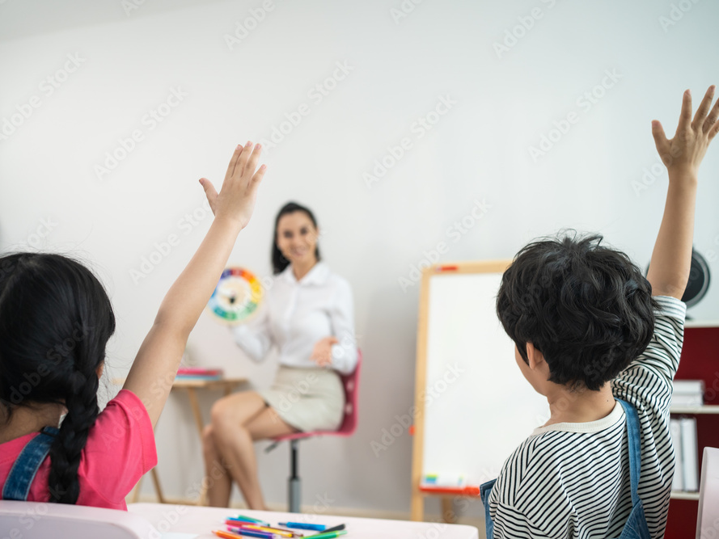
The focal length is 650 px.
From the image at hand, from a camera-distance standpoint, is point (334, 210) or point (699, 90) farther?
point (334, 210)

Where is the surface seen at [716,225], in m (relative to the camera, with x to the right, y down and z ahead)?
(1.64, -0.20, 2.99)

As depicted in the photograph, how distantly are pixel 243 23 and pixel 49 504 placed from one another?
3.70m

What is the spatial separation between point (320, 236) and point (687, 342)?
1907 millimetres

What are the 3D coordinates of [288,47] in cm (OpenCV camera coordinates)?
(-42, -130, 380)

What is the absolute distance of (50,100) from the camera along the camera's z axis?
4.33m

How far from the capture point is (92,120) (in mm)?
4191

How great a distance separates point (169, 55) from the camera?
4032 mm

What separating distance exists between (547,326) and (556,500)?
8.8 inches

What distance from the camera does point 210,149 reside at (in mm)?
3916

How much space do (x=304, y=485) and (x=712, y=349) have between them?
2.16 m

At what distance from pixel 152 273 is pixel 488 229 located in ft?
6.68

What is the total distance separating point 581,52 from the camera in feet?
10.7

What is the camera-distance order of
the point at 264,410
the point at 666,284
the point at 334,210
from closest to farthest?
the point at 666,284 < the point at 264,410 < the point at 334,210

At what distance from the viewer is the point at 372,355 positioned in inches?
137

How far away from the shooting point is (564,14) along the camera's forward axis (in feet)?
10.8

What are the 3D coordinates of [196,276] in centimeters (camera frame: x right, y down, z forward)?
(-23, 1, 92)

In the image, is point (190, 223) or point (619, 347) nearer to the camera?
point (619, 347)

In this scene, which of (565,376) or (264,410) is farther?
(264,410)

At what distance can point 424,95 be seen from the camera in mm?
3503

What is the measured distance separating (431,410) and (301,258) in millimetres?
995

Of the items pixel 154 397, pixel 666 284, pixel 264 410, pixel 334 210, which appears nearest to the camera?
pixel 154 397

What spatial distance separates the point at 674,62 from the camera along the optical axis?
3.11 meters
